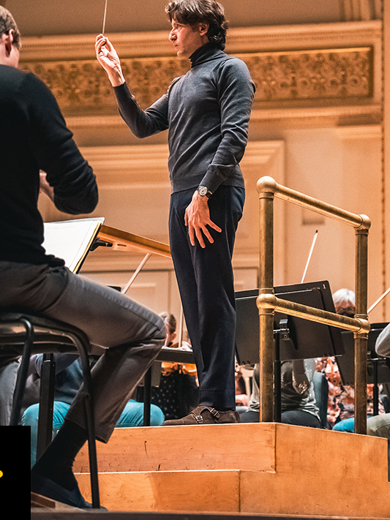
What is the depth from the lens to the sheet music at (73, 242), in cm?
498.4
